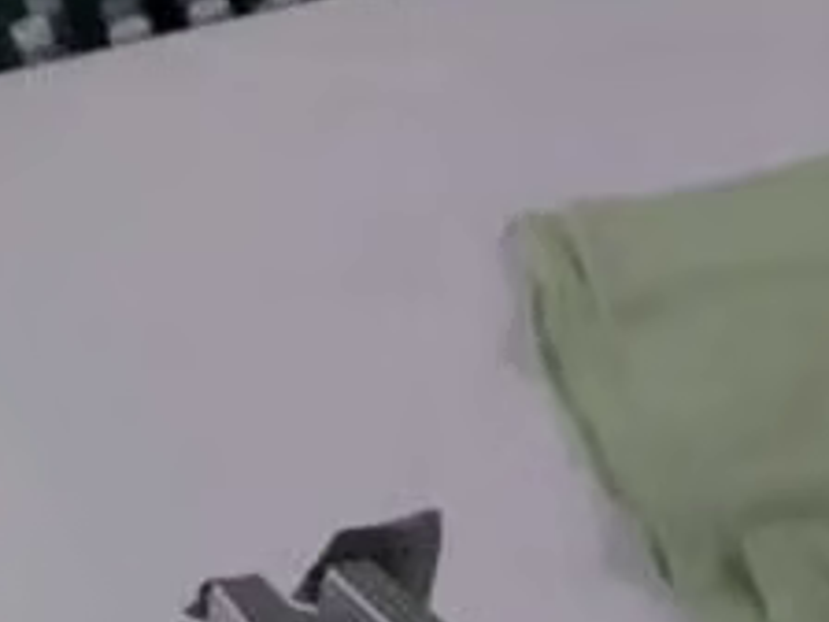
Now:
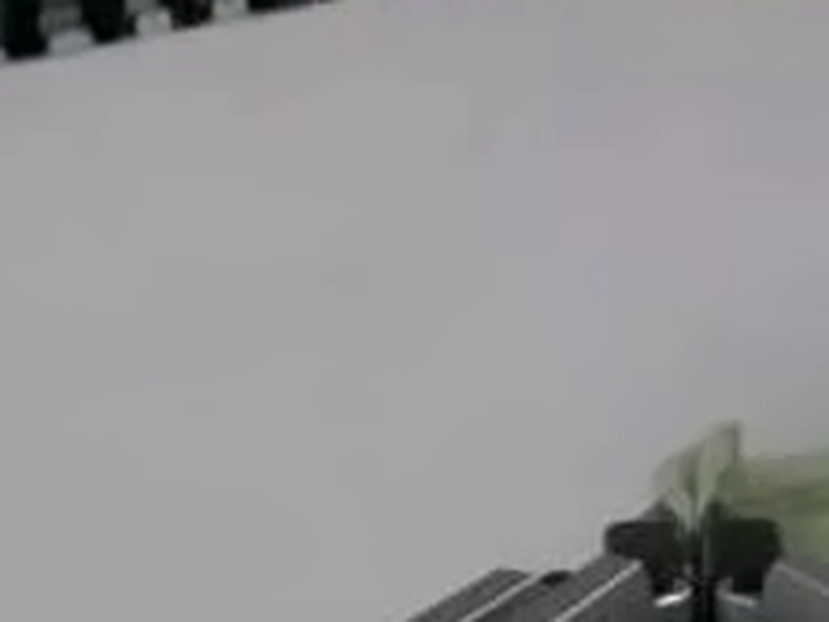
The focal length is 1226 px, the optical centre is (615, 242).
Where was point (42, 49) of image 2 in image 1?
[182, 18]
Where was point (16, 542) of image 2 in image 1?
[286, 429]
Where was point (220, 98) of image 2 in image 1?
[397, 51]
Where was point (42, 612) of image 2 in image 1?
[318, 483]
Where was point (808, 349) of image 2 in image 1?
out of view
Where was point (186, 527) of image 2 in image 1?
[427, 414]
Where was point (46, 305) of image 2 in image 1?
[274, 235]
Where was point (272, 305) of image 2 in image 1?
[471, 231]
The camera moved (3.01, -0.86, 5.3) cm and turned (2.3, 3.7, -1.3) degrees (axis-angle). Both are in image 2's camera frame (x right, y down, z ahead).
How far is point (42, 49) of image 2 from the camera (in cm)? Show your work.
Match in image 1: (182, 18)
Lens distortion: small
Corrected for the turn = (182, 18) rotated by (-2.3, -3.7, 1.3) degrees = (99, 53)
Shift in x = 99 − 42 = 57 px
Pixels from centre = 99 − 615 = -516 px
Depth = (focal length × move right − pixels from centre × move ahead) ÷ shift = (1226 × 3.01 − (-516) × 5.3) ÷ 57 = (3690.26 − (-2734.8)) ÷ 57 = 6425.06 ÷ 57 = 112.7 cm
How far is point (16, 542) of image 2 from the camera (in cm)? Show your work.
Match in image 1: (286, 429)
Lens distortion: small
Corrected for the turn = (286, 429) rotated by (-2.3, -3.7, 1.3) degrees = (192, 475)
Shift in x = 192 − 16 = 176 px
Pixels from centre = 192 − 615 = -423 px
Depth = (focal length × move right − pixels from centre × move ahead) ÷ shift = (1226 × 3.01 − (-423) × 5.3) ÷ 176 = (3690.26 − (-2241.9)) ÷ 176 = 5932.16 ÷ 176 = 33.7 cm
